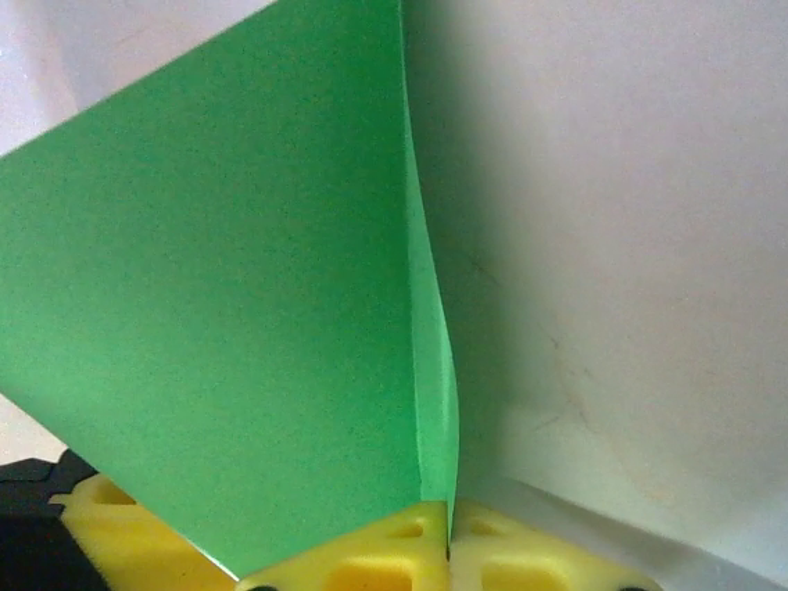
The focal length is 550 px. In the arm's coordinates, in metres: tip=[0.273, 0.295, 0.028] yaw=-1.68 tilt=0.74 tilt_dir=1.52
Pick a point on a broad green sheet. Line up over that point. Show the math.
Broad green sheet: pixel (224, 329)
Going straight down, the gripper lands at: (504, 479)
Offset right in the picture: about -0.037 m
Offset up in the picture: about 0.032 m
Picture right, in the arm's axes = (cos(yaw), sin(yaw)) = (cos(-1.68), sin(-1.68)) = (-0.109, -0.994)
Picture up, in the arm's axes = (-sin(yaw), cos(yaw)) = (0.994, -0.109)
Move = offset right * picture right + offset up * picture up = -0.037 * (-0.109, -0.994) + 0.032 * (0.994, -0.109) = (0.036, 0.033) m
Target = tip + move = (0.273, 0.295) + (0.036, 0.033) = (0.309, 0.328) m
Length of the move = sqrt(0.036^2 + 0.033^2) = 0.049 m
Lined up to begin with (within 0.02 m)? 0.049 >= 0.02, so no
